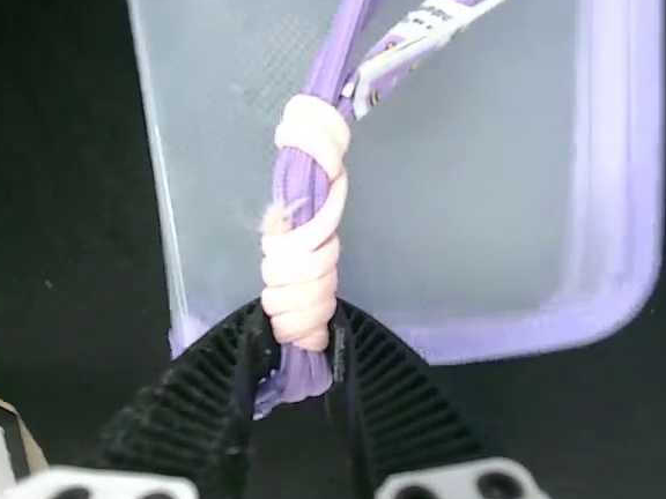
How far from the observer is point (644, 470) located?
0.820ft

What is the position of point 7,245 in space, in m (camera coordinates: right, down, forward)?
(-0.127, -0.002, 0.206)

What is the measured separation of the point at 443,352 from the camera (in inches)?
8.54

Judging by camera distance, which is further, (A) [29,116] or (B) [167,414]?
(A) [29,116]

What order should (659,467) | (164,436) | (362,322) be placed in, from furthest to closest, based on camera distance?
1. (659,467)
2. (362,322)
3. (164,436)

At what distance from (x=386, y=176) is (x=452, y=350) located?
7.9 cm

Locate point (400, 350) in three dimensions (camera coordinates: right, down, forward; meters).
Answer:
(0.014, 0.022, 0.112)

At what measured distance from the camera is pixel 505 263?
0.672 ft

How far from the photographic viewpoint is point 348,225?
197 mm

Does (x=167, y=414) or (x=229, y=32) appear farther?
(x=229, y=32)

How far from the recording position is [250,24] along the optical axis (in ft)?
0.556

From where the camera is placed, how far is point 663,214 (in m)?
0.193

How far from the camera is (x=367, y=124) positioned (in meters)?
0.181

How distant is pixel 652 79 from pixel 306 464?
21.0 cm

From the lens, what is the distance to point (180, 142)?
186 millimetres

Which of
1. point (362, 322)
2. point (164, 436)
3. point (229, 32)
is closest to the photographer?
point (164, 436)

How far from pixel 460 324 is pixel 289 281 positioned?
0.376 ft

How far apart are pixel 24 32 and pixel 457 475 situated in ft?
0.603

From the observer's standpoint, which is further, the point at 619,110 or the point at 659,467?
the point at 659,467

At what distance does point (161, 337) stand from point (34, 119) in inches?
3.82

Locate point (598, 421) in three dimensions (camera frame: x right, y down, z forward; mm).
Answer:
(118, 76, 236)

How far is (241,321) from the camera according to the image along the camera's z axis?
0.122 meters

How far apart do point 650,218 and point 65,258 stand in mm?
222
